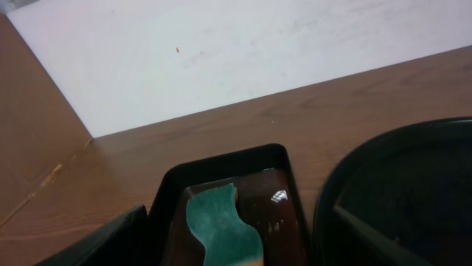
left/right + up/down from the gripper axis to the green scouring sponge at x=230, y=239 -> 7 mm to the left; 136 mm down
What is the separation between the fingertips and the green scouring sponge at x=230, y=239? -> Around 171 mm
